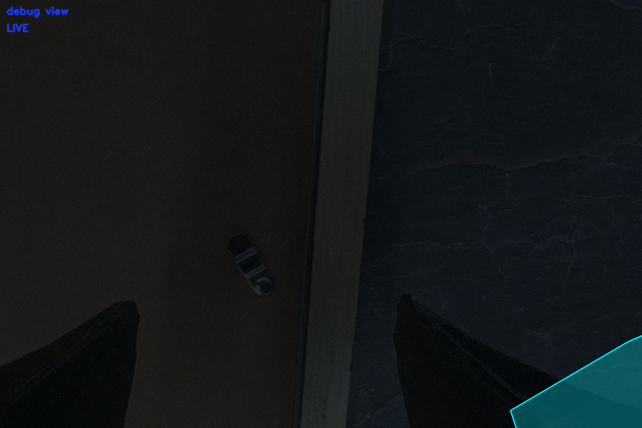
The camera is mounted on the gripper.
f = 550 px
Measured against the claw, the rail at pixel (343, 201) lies right.
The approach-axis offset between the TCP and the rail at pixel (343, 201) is 43 millimeters.
